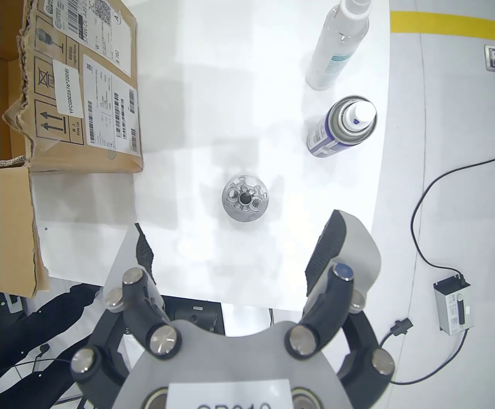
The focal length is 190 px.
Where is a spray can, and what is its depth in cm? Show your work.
Position in the image: (342, 126)
Endpoints: (326, 114), (359, 144)
Apparent span = sqrt((359 - 326)^2 + (144 - 114)^2) = 45 px
Actual span: about 4.2 cm
Depth = focal length * actual span / apparent span = 190 * 4.2 / 45 = 17.7 cm
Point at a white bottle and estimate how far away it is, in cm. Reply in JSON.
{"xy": [336, 47], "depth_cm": 16.0}
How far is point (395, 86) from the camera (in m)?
0.685
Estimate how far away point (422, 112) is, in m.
0.685
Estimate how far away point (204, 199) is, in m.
0.295
